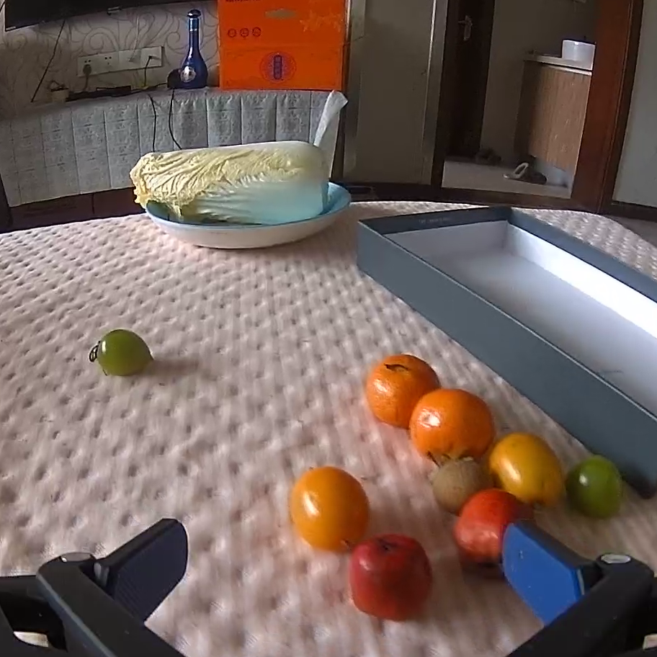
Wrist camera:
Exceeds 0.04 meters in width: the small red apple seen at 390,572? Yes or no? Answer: No
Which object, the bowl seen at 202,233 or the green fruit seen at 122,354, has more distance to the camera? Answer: The bowl
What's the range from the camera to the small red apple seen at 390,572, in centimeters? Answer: ~17.6 centimeters
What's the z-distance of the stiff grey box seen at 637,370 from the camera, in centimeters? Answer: ~33.3 centimeters
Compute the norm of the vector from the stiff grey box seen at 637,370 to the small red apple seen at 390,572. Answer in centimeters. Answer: ~25.6 centimeters
